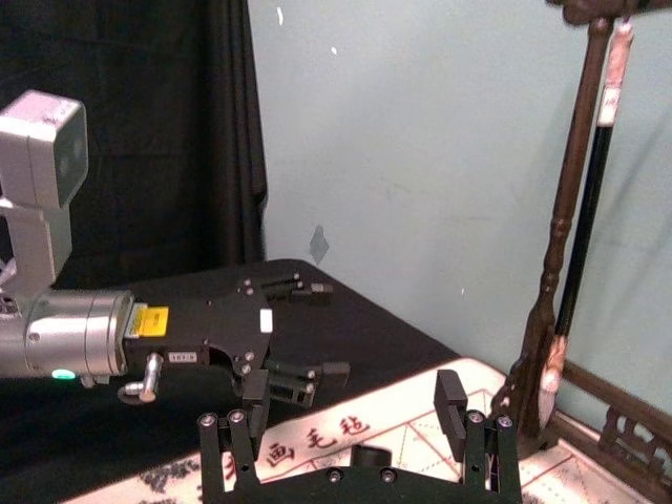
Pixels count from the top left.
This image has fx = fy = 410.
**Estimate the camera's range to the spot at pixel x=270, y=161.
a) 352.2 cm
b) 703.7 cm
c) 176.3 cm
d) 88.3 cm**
d

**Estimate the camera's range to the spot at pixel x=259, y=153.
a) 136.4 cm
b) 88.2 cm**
b

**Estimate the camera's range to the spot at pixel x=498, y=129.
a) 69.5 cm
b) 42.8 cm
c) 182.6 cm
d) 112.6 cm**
b

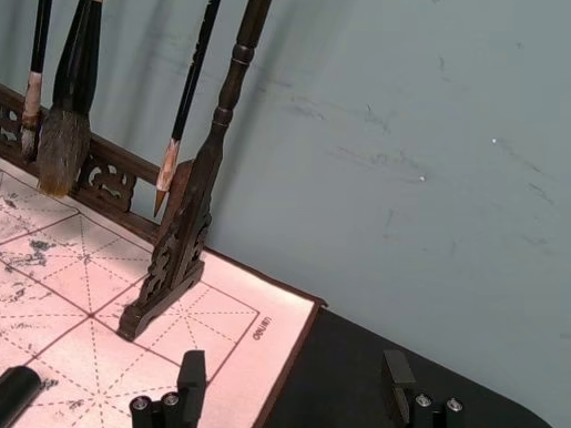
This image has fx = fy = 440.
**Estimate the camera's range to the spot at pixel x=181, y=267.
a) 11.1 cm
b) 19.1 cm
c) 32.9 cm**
c

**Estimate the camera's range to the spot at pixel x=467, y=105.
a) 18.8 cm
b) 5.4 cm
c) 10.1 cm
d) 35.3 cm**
d

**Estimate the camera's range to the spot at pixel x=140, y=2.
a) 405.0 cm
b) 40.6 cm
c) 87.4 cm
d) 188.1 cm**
b

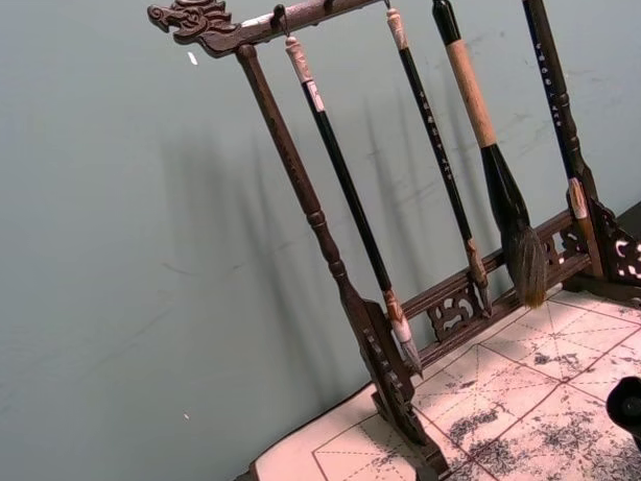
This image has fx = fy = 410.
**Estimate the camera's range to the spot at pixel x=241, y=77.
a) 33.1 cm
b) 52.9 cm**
a

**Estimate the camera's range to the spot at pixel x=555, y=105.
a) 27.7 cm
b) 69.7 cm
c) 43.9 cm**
a

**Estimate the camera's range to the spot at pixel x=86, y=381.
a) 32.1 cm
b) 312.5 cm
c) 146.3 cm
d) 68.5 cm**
a

